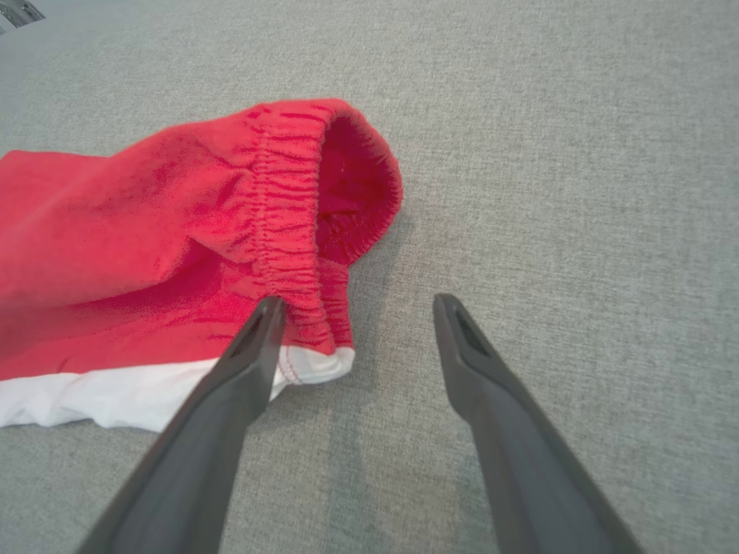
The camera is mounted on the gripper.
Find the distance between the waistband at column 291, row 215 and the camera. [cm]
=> 10.3 cm
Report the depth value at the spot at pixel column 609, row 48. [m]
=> 0.189 m
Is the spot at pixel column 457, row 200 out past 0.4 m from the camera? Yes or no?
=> no
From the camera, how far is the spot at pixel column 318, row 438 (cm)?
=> 14.9 cm
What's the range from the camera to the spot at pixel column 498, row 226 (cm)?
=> 16.4 cm
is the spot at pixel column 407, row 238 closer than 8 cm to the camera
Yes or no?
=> no
